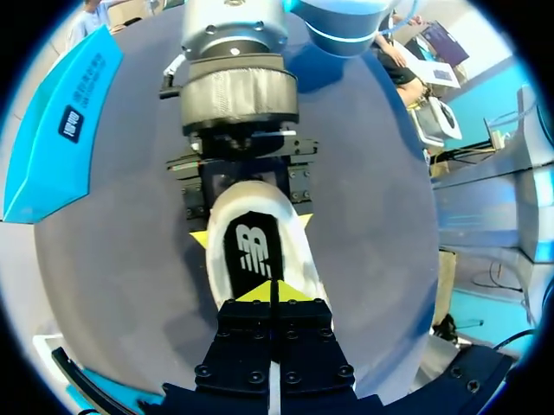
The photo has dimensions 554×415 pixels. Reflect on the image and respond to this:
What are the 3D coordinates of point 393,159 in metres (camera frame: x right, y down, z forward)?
(0.208, -0.092, 0.266)

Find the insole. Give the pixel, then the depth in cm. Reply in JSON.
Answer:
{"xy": [252, 251], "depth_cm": 18.0}

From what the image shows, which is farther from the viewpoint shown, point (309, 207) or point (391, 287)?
point (391, 287)

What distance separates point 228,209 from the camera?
107mm

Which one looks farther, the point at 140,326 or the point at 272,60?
the point at 140,326

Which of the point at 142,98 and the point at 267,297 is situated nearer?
the point at 267,297

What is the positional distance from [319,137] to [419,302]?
1.253 ft

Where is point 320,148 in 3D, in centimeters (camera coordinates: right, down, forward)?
(6.4, -8.9, 24.4)

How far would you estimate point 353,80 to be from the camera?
27.0 cm

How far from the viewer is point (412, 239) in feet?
0.860

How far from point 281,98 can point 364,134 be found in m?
0.247

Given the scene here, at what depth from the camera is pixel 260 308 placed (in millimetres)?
83

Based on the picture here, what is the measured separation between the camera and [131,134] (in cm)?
20.0

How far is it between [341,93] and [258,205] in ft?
0.935

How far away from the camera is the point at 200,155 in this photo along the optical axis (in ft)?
0.472

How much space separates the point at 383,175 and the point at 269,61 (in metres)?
0.250

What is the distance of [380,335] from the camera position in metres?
0.241

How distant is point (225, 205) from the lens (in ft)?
0.352
